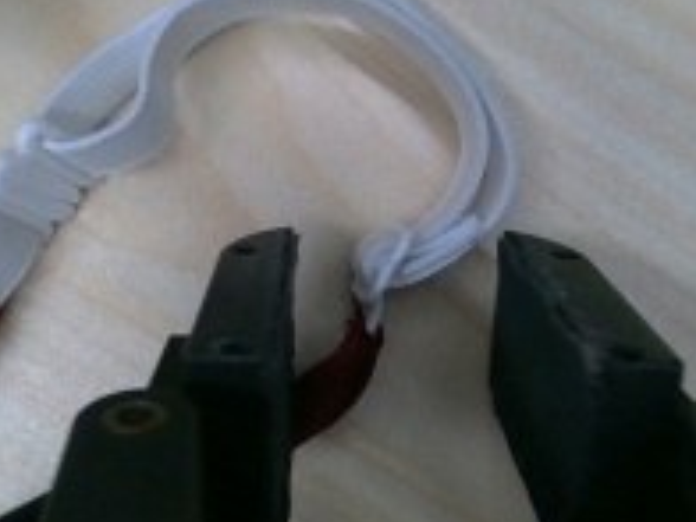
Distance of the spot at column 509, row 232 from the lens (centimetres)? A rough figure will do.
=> 11 centimetres
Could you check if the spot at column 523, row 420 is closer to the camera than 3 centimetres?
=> no
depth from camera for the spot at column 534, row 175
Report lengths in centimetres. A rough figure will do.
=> 12 centimetres
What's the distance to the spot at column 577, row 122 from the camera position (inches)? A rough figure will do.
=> 5 inches
